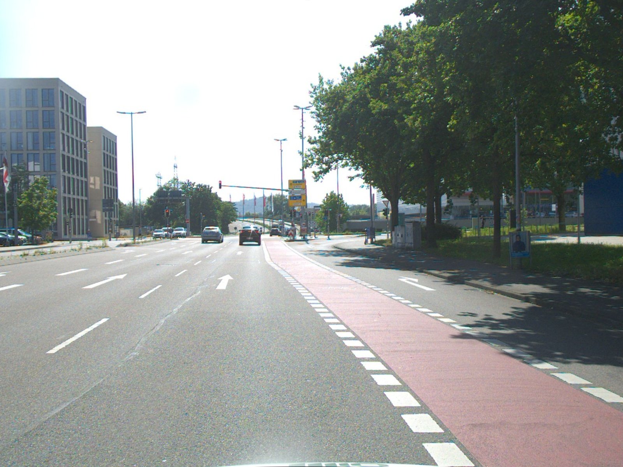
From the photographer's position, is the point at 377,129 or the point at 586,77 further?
the point at 377,129

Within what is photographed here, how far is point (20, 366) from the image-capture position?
688 cm

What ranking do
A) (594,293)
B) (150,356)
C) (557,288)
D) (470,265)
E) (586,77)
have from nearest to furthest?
(150,356)
(594,293)
(557,288)
(586,77)
(470,265)

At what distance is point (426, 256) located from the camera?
3054 cm

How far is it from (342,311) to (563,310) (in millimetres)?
4478

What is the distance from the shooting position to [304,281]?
1837 centimetres

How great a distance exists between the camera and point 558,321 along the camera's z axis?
424 inches

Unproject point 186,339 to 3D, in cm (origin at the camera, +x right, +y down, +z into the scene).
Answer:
(-168, 137, 849)

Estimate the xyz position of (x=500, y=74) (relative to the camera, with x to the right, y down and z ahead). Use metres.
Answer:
(3.91, -3.14, 13.03)

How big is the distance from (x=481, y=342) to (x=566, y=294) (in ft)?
20.8

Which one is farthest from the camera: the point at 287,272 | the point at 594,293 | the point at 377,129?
the point at 377,129

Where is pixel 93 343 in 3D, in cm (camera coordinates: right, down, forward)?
(-286, 138, 825)

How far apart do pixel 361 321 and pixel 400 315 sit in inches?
44.2

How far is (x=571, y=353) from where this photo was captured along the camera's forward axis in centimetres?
795

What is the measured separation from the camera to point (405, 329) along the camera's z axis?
9783mm

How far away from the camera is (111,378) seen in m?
6.38

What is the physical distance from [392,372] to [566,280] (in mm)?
11654

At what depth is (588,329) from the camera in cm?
991

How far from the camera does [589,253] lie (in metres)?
25.3

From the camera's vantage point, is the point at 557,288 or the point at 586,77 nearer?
the point at 557,288

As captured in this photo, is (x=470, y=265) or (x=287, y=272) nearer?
(x=287, y=272)

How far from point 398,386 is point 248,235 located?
47.9m

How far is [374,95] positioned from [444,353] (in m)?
27.5
